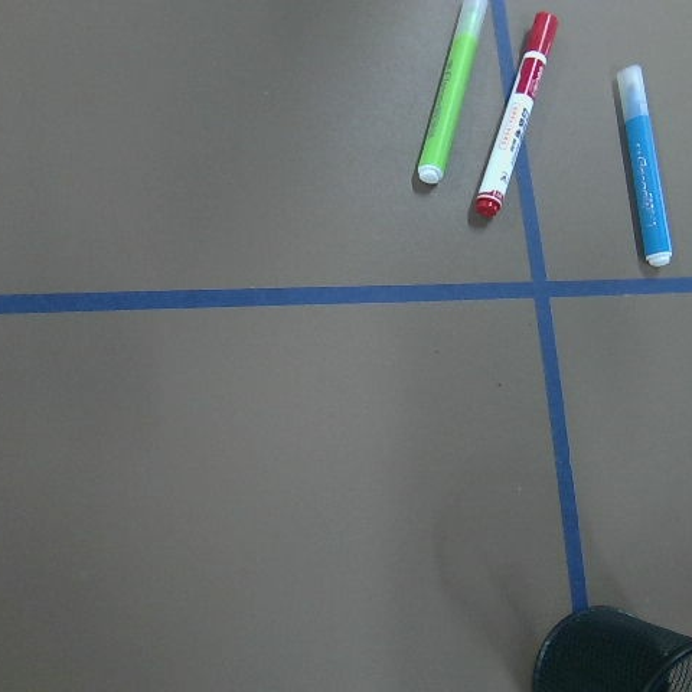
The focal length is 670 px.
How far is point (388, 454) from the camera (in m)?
0.368
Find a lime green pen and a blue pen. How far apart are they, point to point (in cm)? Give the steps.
Lime green pen: pixel (440, 133), depth ~ 39.8 cm
Blue pen: pixel (639, 130), depth ~ 43.1 cm
Offset across the image ~ 13.2 cm
Depth offset = 43.1 - 39.8 = 3.3 cm
Straight-line distance = sqrt(offset across the image**2 + depth offset**2) = sqrt(13.2**2 + 3.3**2) = 13.6 cm
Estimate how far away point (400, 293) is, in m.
0.386
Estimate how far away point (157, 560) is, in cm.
33.5
